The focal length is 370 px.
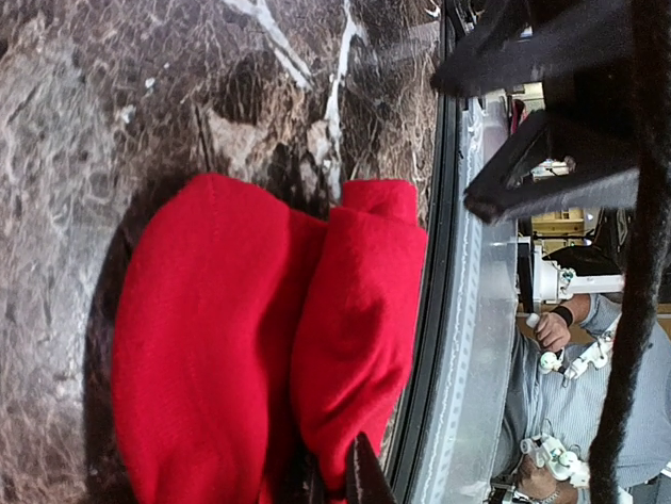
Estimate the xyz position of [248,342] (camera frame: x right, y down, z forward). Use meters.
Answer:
(-0.018, 0.018, 0.071)

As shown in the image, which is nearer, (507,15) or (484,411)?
(507,15)

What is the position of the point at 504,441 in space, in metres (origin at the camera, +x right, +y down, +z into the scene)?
(0.399, 0.443, 0.719)

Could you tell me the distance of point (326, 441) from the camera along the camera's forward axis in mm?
71

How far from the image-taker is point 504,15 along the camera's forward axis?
88mm

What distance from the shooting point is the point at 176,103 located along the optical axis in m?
0.07

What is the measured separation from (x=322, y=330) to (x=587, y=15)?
0.352 feet

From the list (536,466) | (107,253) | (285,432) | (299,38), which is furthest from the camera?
(536,466)

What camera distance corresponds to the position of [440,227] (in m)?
0.21

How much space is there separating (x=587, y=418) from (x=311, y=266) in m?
0.95

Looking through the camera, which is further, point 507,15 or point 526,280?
point 526,280

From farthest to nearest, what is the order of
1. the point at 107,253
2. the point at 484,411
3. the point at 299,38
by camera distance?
the point at 484,411 > the point at 299,38 > the point at 107,253

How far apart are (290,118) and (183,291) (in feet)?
0.19

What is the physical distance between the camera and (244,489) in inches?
2.53

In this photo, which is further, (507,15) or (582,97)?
(582,97)

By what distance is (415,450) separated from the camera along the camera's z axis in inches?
7.25

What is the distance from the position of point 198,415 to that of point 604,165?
0.437 feet

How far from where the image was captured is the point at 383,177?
14.5 cm

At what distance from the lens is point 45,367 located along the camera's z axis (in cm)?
4.3

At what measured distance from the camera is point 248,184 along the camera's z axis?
7.3 centimetres

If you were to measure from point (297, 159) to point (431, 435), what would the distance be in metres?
0.18

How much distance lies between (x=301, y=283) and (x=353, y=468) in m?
0.04

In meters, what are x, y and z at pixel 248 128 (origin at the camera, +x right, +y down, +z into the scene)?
(-0.021, -0.029, 0.082)
